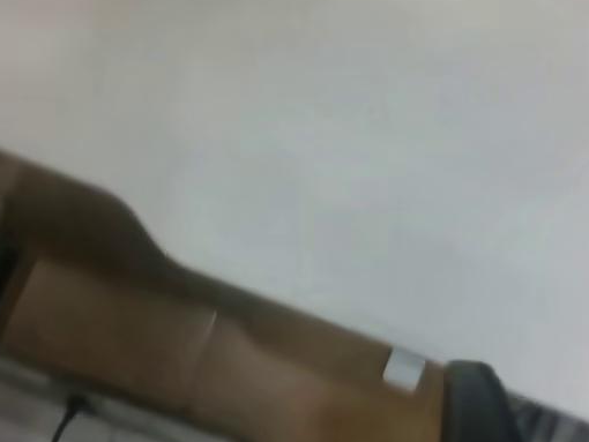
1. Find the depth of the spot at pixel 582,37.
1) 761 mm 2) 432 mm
2) 432 mm
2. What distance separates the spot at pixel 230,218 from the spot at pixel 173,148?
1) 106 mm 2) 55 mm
2) 55 mm
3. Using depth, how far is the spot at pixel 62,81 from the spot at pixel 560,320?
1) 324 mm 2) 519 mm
1) 324 mm
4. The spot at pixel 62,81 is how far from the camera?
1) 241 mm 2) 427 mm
2) 427 mm
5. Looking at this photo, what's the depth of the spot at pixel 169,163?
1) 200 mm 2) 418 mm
2) 418 mm
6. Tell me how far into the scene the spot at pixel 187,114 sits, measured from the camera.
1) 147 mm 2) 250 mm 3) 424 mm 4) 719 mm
3) 424 mm
